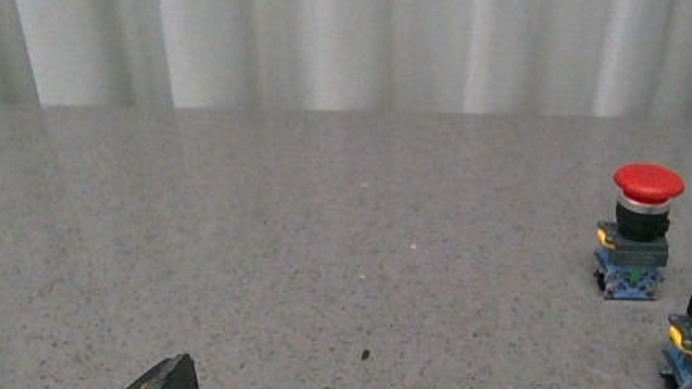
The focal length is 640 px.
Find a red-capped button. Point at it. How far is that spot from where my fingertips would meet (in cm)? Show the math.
Where the fingertips would meet: at (445, 370), depth ~ 10.2 cm
Red-capped button: at (646, 183), depth ~ 35.3 cm
Forward = object depth - fingertip depth = 35.3 - 10.2 = 25.1 cm
Right of the fingertips ~ 13.5 cm
Down from the fingertips ~ -5.1 cm
Distance = sqrt(forward**2 + right**2 + down**2) = sqrt(25.1**2 + 13.5**2 + (-5.1)**2) = 29.0 cm
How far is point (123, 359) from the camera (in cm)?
33.3
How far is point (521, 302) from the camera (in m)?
0.381
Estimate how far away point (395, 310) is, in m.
0.373
